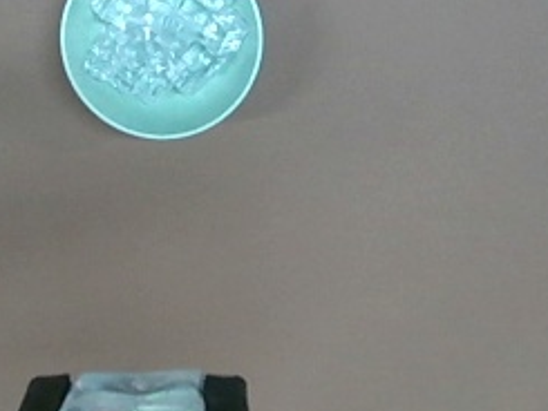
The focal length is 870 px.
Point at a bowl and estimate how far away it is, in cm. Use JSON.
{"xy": [77, 50], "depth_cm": 58.7}
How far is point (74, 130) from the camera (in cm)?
63.8
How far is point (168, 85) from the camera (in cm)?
59.9
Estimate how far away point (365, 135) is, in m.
0.63
